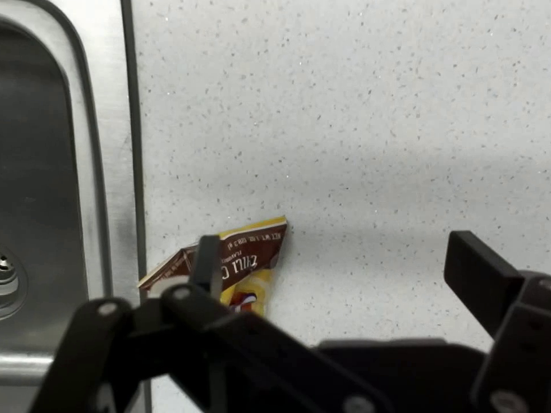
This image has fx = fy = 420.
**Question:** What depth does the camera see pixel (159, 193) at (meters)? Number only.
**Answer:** 0.322

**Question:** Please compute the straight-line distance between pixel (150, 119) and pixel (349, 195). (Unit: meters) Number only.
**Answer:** 0.163

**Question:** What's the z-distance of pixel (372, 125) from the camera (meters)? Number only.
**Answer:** 0.315

